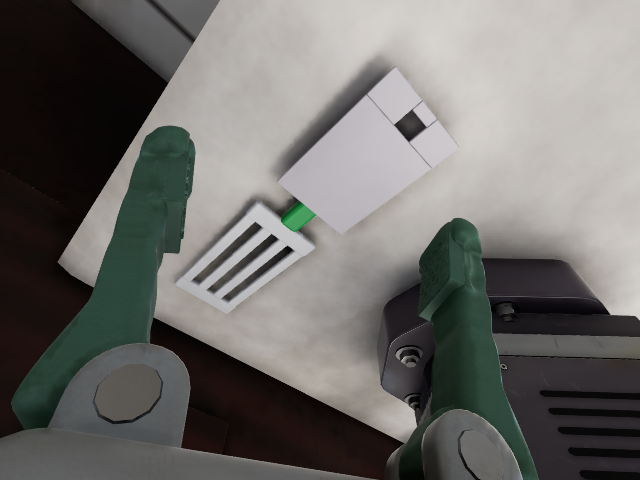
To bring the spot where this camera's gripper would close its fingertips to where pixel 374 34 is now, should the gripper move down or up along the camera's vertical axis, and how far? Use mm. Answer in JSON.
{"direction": "up", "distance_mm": 108}

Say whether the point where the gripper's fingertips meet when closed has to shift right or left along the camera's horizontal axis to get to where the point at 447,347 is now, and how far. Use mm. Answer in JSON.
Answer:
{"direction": "right", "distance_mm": 37}

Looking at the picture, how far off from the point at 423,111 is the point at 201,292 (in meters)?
0.264

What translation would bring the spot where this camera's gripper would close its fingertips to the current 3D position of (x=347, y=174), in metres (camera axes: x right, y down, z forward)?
(0.020, -0.032, 0.099)

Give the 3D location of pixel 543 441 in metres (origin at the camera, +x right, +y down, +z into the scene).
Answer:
(0.129, 0.116, 0.187)

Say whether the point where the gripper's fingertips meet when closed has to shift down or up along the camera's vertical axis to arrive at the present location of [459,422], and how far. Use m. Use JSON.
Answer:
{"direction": "down", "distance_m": 0.052}

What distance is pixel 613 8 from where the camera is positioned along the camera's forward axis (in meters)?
0.181

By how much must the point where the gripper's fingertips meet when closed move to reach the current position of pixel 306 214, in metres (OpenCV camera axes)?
(-0.011, -0.006, 0.126)

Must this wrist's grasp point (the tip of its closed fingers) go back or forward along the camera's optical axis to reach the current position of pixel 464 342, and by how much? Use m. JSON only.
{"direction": "back", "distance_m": 0.046}

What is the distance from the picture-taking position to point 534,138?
0.747 feet

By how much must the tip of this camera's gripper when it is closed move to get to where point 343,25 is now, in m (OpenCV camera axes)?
(0.014, -0.112, 0.056)

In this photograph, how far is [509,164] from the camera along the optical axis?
9.47 inches

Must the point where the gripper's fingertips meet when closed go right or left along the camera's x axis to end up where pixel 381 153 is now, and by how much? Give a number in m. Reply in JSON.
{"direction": "right", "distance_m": 0.042}

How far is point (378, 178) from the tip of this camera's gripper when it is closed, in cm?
11.2

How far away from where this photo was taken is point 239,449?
365 millimetres

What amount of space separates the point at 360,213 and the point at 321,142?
65 mm

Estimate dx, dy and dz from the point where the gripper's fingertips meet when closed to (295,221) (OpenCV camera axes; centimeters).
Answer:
(-2.0, 0.0, 13.1)

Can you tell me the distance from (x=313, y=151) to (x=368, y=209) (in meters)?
0.063

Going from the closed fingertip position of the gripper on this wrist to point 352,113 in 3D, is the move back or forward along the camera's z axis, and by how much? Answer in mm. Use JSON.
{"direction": "forward", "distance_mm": 71}

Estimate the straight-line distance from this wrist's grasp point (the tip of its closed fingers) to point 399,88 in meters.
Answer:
0.108
